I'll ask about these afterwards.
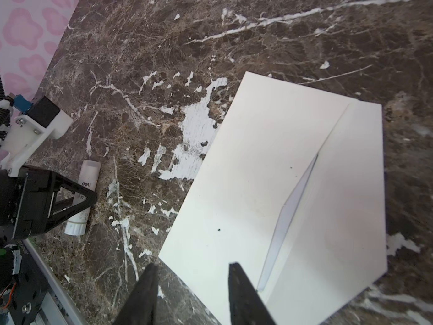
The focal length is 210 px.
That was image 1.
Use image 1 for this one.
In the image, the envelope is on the right.
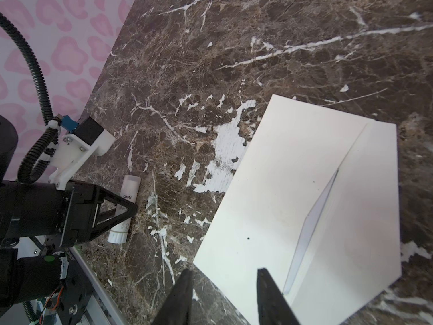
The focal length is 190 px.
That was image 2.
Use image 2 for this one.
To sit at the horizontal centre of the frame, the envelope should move left.
